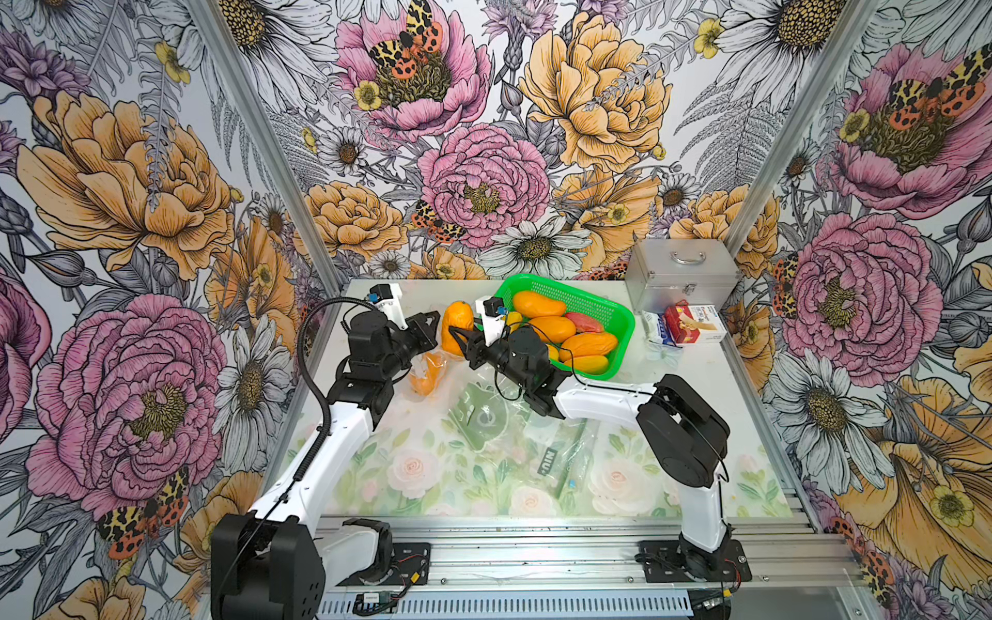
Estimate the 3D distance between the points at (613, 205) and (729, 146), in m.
0.296
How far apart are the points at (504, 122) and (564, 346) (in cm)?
56.4
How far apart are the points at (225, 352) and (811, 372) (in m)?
1.242
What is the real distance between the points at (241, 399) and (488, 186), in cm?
75.2
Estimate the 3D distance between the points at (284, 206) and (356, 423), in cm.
72.9
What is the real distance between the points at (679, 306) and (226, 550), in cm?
110.3
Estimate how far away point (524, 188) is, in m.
1.022
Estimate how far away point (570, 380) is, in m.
0.681
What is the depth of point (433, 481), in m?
0.857
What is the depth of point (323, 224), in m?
1.105
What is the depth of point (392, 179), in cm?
99.7
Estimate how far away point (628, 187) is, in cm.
102.2
